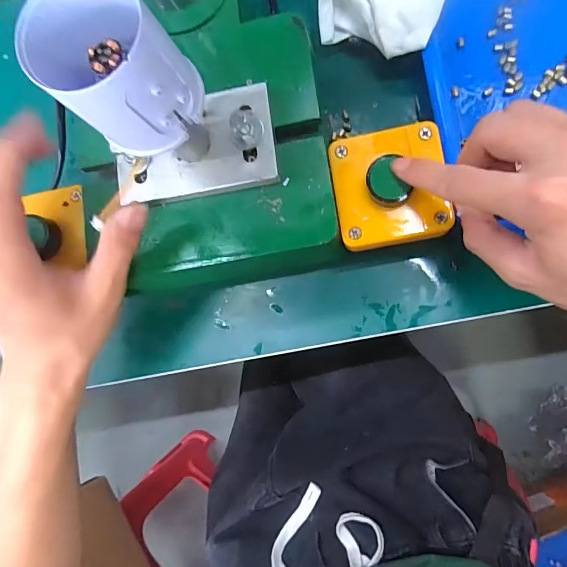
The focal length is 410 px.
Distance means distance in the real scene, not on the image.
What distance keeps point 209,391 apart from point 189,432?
0.378 feet

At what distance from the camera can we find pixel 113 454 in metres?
1.060

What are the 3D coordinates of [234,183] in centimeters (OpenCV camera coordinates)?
(-2.8, -6.0, 24.8)

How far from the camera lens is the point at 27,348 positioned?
0.245m

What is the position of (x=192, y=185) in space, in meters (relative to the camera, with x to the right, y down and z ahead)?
(-0.054, -0.059, 0.252)

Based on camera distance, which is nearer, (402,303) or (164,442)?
(402,303)

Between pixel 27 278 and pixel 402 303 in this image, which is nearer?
pixel 27 278

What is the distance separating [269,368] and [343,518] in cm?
27.3

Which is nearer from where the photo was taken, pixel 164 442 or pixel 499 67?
pixel 499 67

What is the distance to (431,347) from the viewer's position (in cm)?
98.6

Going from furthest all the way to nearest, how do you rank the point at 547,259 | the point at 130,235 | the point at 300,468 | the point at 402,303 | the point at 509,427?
the point at 509,427 → the point at 300,468 → the point at 402,303 → the point at 130,235 → the point at 547,259

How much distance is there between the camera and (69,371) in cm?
25.8

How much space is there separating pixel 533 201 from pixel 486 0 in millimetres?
219

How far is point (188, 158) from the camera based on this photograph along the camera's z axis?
252 millimetres

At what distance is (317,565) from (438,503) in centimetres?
12.9

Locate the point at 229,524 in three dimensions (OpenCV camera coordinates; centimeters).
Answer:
(-5.9, 26.8, 46.2)

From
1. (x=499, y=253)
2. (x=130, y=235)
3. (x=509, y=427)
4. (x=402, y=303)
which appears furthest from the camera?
(x=509, y=427)

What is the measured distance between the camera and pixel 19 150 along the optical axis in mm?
210

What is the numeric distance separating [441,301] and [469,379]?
73.9 cm

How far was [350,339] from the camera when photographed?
0.947ft

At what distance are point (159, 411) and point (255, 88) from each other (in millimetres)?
964

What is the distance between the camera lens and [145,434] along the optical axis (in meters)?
1.061

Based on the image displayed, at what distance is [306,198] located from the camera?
0.804 feet
